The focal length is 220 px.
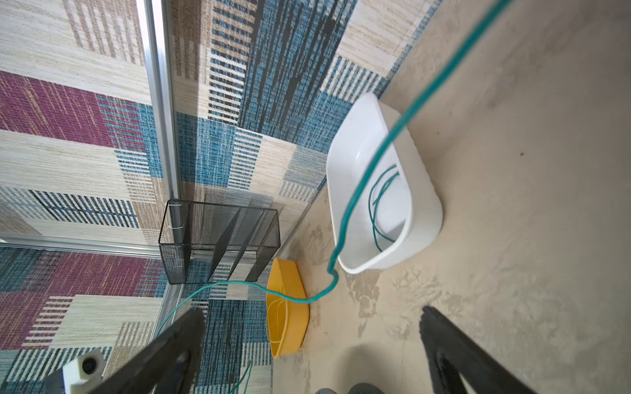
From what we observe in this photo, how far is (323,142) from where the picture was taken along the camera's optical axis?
551mm

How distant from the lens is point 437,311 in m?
0.086

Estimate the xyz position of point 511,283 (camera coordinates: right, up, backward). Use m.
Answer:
(0.174, -0.073, -0.193)

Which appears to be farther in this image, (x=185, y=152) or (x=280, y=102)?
(x=185, y=152)

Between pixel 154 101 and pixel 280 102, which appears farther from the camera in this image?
pixel 280 102

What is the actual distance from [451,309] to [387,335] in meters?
0.112

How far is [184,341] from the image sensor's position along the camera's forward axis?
0.081 metres

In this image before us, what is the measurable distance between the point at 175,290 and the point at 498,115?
0.968 metres

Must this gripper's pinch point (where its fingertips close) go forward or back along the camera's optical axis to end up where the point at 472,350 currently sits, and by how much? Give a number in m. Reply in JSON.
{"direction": "back", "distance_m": 0.026}

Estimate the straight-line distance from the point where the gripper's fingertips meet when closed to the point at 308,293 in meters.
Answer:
0.529

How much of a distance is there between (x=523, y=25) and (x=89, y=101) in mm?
662

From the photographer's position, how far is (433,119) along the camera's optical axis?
300 mm

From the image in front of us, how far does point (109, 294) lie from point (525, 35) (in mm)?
1160

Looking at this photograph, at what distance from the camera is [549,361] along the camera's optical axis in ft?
0.541

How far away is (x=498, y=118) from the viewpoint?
22.5cm

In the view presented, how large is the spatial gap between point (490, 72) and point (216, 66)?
414 mm

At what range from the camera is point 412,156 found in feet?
0.930

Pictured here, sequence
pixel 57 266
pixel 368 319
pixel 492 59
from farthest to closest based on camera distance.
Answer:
pixel 57 266
pixel 368 319
pixel 492 59

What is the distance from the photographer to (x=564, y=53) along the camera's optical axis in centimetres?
18.6

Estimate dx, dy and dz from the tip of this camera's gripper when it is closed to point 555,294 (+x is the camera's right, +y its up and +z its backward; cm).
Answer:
(18.5, -2.0, -7.3)

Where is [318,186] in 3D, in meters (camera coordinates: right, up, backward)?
(0.021, 0.021, -0.674)

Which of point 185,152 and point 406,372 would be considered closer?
point 406,372

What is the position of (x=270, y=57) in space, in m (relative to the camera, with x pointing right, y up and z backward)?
(-0.074, 0.231, -0.401)

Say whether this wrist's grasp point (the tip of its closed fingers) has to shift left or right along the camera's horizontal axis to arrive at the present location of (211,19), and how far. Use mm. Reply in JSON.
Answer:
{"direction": "left", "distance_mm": 158}

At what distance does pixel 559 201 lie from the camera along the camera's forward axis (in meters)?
0.174

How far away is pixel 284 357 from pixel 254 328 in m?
0.248

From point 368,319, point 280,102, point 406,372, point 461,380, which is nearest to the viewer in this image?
point 461,380
